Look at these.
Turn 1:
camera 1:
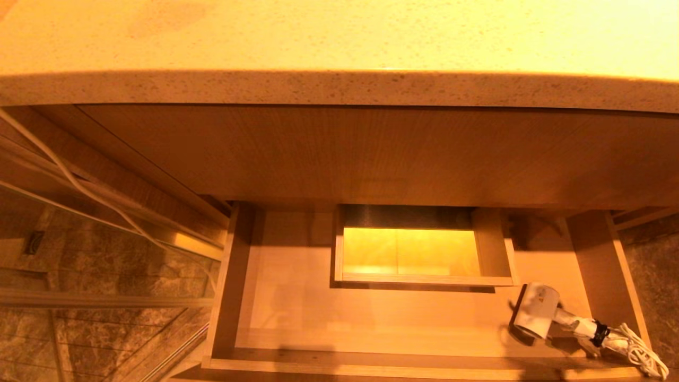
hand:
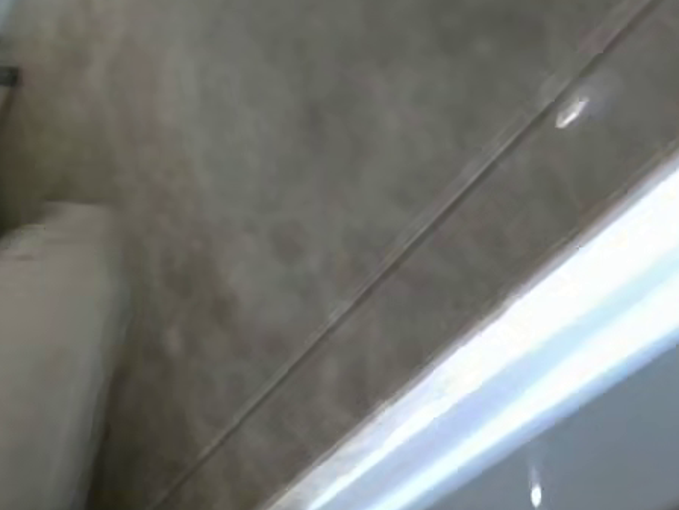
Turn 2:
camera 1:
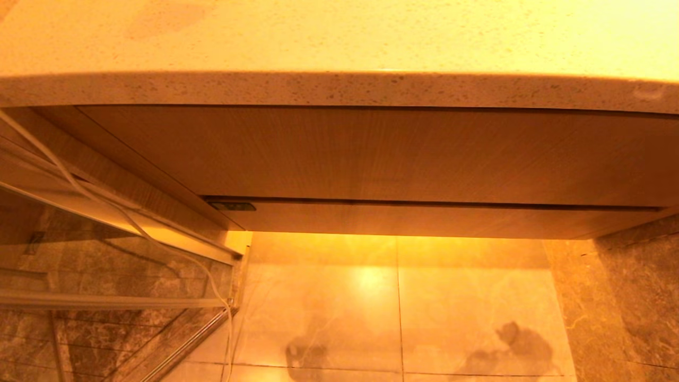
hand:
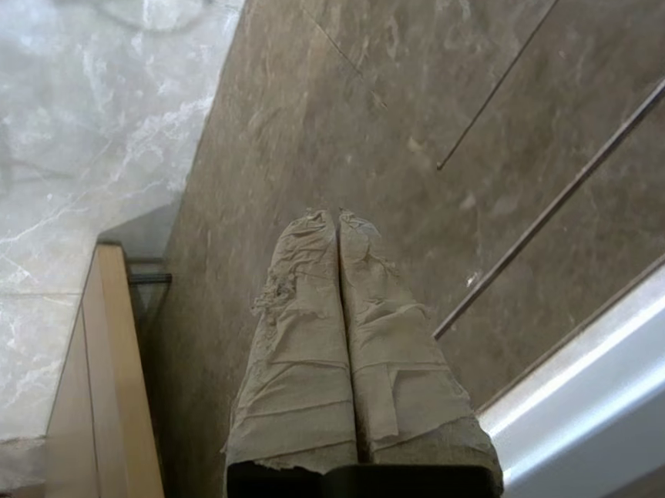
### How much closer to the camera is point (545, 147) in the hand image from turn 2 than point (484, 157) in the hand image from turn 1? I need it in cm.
15.7 centimetres.

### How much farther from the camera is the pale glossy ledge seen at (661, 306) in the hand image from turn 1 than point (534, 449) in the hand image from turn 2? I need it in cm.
9.7 centimetres.

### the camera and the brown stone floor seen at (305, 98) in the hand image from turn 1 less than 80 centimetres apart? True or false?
True.

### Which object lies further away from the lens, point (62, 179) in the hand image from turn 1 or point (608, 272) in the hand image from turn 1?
Point (62, 179) in the hand image from turn 1.

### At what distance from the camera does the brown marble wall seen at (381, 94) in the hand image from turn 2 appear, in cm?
Approx. 42.4 centimetres.

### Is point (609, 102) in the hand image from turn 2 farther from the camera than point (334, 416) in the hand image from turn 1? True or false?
False.

